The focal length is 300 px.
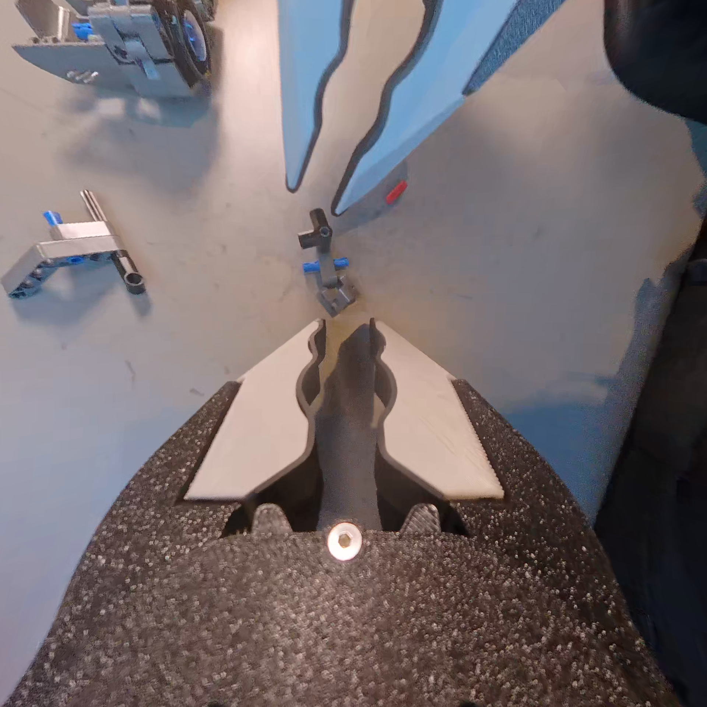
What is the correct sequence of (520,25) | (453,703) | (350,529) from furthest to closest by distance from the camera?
(520,25) > (350,529) > (453,703)

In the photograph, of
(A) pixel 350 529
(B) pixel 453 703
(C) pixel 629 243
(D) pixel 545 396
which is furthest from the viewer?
(C) pixel 629 243

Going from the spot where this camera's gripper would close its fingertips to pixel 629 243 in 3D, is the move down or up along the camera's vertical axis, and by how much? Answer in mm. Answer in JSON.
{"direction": "up", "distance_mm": 59}

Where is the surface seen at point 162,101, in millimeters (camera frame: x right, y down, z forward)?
(-101, -133, 157)

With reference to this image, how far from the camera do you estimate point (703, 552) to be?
12.6cm

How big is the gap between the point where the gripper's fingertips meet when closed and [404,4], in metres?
0.215

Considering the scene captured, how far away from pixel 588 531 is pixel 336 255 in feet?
0.487

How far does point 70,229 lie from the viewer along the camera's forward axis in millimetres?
130

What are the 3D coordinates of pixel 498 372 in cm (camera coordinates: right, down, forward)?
(8.4, 1.1, 17.1)

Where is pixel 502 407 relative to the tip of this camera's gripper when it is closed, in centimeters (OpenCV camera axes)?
(8.5, 4.5, 1.6)

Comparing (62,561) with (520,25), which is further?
(62,561)

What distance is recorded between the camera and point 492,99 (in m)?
0.193

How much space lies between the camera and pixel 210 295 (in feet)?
0.491

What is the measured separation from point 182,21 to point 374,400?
0.621 ft

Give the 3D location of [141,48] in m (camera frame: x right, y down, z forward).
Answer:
(-0.088, -0.127, 0.123)

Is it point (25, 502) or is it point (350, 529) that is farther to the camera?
point (25, 502)

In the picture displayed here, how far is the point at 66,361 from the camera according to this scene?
135 mm

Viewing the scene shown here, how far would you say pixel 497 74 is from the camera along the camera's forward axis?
195 millimetres

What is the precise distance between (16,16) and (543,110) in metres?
0.300

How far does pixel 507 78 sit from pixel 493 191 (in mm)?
84

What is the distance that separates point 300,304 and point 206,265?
0.167 feet

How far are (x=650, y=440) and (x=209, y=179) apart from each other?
10.75 inches

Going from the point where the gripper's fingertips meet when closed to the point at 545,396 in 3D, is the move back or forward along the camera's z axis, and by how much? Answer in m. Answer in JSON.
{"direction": "forward", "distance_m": 0.021}

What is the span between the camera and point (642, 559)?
5.61 inches

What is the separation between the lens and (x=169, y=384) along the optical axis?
142mm

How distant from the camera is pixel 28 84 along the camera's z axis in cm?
14.6

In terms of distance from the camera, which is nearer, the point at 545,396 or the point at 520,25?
the point at 520,25
